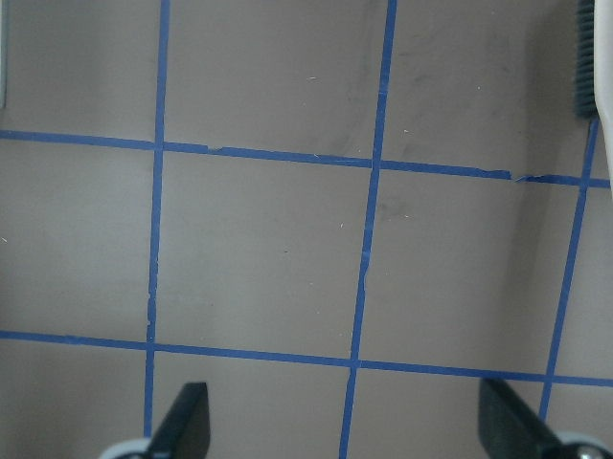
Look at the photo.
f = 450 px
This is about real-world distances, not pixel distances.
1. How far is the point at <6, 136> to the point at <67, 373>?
0.288 meters
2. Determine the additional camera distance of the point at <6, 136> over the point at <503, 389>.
0.363 meters
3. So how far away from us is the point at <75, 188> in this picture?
0.506 meters
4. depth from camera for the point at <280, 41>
0.481 meters
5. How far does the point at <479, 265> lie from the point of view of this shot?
0.518 meters
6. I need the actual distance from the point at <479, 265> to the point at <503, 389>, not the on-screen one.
0.409 meters
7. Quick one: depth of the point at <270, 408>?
0.546 meters
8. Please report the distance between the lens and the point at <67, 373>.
0.540 meters
